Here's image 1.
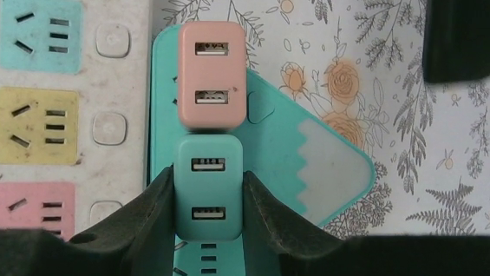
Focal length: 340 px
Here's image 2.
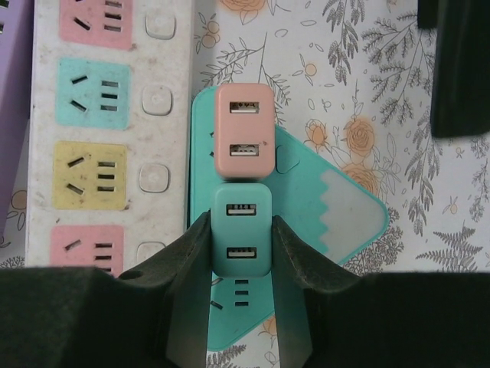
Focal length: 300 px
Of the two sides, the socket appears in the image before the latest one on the left.
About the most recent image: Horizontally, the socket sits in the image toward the left.
